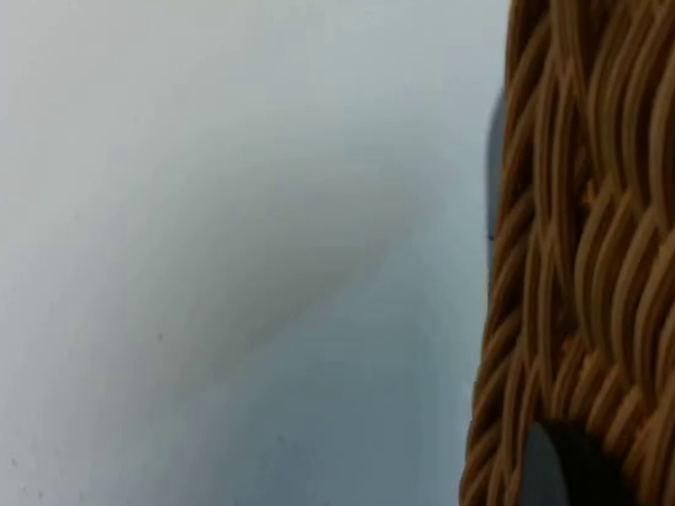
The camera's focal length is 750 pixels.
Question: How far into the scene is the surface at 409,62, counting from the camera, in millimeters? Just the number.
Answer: 346

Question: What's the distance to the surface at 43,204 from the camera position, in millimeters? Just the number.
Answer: 218

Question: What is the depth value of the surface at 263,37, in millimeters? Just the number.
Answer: 268

